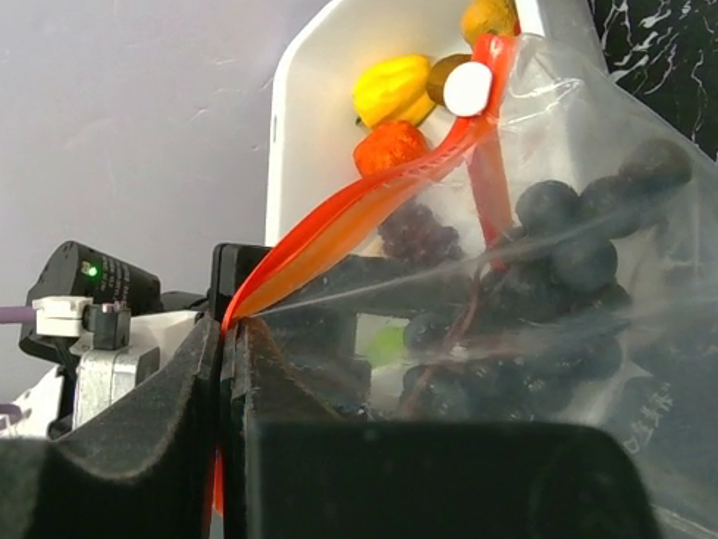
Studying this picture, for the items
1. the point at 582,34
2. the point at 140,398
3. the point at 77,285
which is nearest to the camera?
the point at 140,398

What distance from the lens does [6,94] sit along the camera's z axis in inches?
23.86

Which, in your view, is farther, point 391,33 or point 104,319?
point 391,33

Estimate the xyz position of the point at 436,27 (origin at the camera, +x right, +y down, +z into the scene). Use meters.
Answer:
(0.078, -0.252, 0.676)

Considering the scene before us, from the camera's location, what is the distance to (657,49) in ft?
1.721

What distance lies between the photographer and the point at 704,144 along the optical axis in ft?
1.562

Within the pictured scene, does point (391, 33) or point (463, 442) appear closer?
point (463, 442)

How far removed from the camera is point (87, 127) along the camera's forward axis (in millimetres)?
658

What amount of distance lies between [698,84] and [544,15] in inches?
5.54

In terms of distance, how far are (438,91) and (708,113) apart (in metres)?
0.251

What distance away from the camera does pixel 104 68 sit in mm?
639

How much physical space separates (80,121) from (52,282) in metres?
0.412

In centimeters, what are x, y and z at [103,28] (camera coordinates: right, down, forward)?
(-26.5, -25.1, 62.2)

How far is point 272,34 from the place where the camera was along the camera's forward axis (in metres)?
0.706

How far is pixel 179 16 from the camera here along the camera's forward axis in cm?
65.1

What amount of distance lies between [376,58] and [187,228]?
30.0 cm

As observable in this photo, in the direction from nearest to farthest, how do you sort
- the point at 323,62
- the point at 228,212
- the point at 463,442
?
the point at 463,442 < the point at 323,62 < the point at 228,212

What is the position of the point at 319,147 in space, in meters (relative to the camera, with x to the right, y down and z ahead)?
(-0.045, -0.132, 0.687)

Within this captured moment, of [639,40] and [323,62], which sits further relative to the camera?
[323,62]

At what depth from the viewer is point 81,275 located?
0.971 feet

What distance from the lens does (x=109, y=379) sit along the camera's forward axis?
0.236m

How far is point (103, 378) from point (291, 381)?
0.164m

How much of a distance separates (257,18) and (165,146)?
0.176 metres
